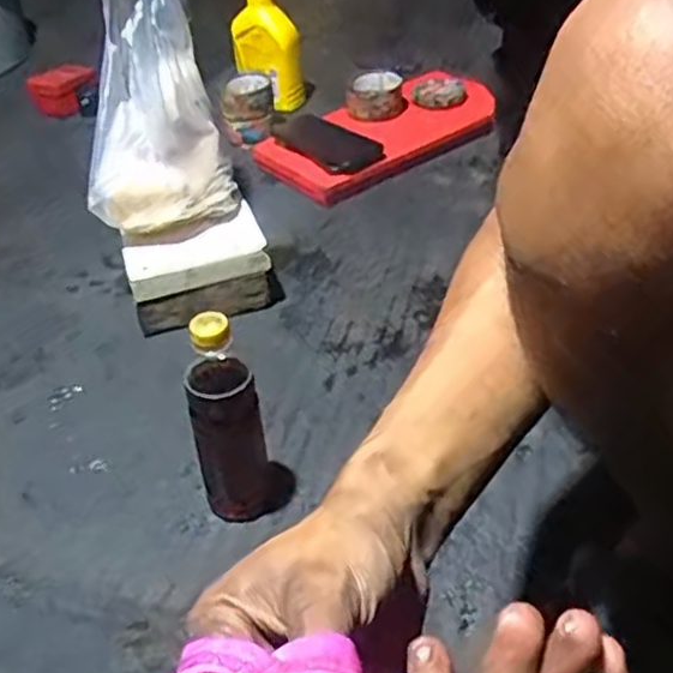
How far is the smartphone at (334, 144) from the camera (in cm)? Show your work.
Opposite edges: (274, 123), (372, 165)
Real size across the line of sight ≈ 14.9 cm
Size in pixels = √((372 − 274)² + (165 − 123)²) = 107 px
Focal length ≈ 770 px
Distance = focal length × real size ÷ size in pixels = 770 × 14.9 ÷ 107 = 107.2 cm
